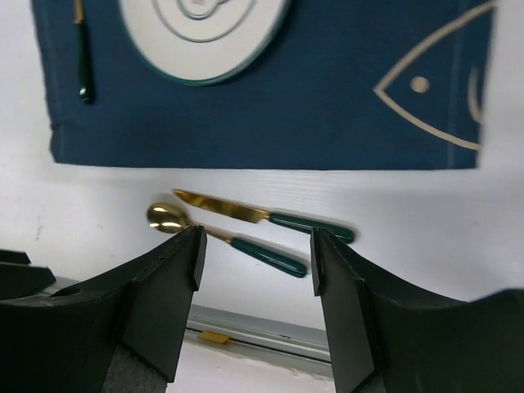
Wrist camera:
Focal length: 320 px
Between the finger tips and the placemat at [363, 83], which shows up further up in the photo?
the placemat at [363, 83]
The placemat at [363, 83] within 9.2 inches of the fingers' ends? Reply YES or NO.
YES
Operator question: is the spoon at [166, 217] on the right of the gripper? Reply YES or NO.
NO
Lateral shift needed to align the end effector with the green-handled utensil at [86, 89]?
left by 20.3 centimeters
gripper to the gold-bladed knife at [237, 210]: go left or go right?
left
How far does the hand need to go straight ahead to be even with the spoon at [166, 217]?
12.3 centimeters
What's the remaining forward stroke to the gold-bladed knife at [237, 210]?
11.3 centimeters
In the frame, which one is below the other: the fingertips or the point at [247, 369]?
the point at [247, 369]
